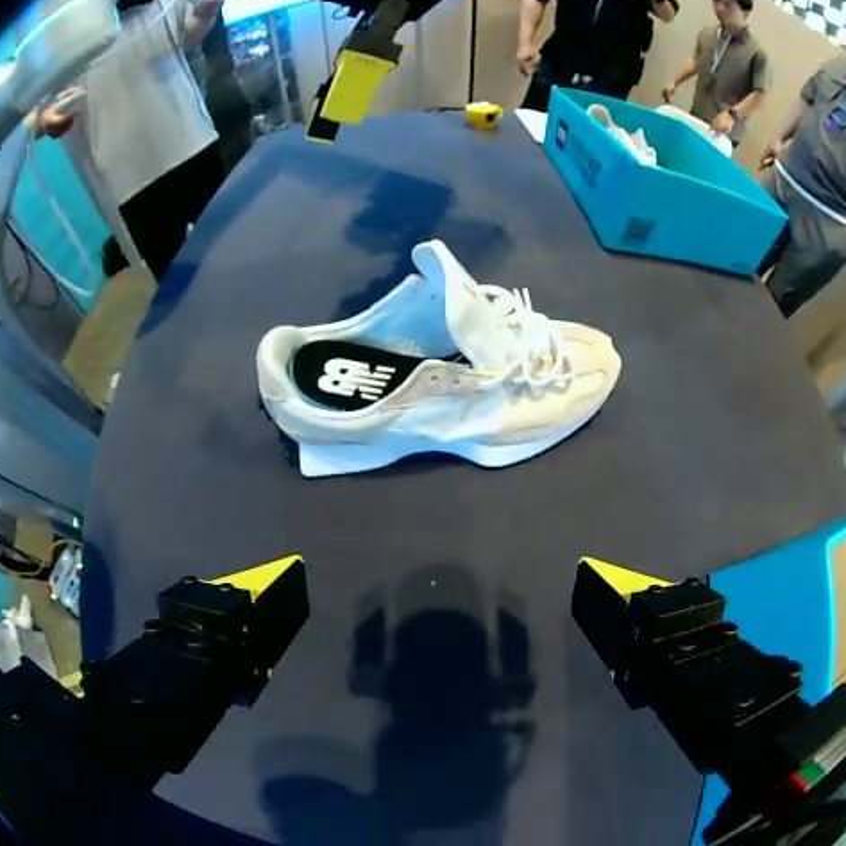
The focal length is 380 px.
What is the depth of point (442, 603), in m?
0.261
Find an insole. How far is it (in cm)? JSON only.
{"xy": [342, 376], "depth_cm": 25.5}
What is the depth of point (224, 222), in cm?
47.7
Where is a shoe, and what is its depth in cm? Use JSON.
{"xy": [449, 367], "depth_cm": 21.6}
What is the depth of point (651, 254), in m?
0.426
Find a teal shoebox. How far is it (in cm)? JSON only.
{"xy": [693, 210], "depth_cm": 34.5}
